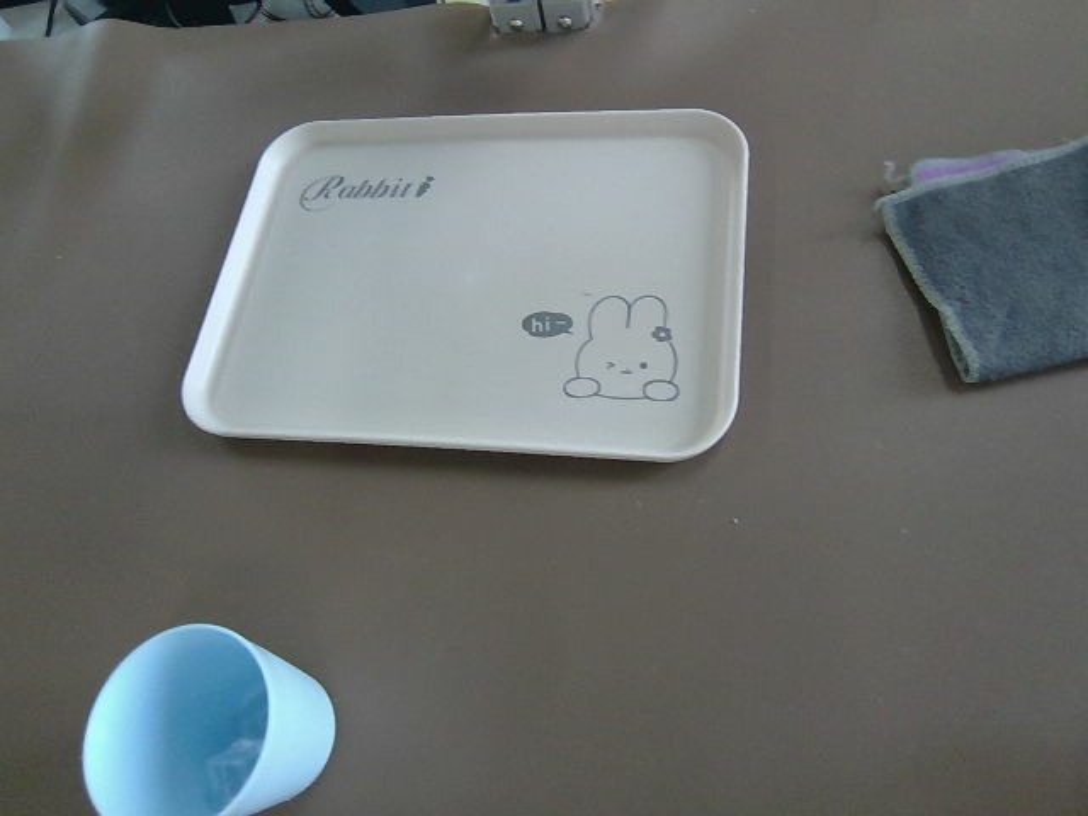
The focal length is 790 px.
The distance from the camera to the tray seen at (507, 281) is 42.3 cm.
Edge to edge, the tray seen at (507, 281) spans 28.8 cm.
